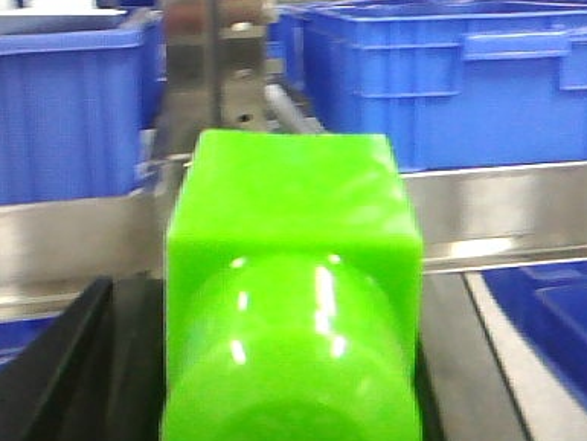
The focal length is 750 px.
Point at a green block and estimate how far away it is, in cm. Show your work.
Pixel: (293, 214)
Endpoints: (164, 320), (417, 322)
Apparent size = sqrt((417 - 164)^2 + (322 - 320)^2) = 253 px
True size ≈ 3.1 cm
Depth = focal length * true size / apparent size = 750 * 3.1 / 253 = 9.2 cm
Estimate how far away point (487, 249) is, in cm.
78.5
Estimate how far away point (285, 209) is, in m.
0.09
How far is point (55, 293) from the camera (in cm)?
66.3
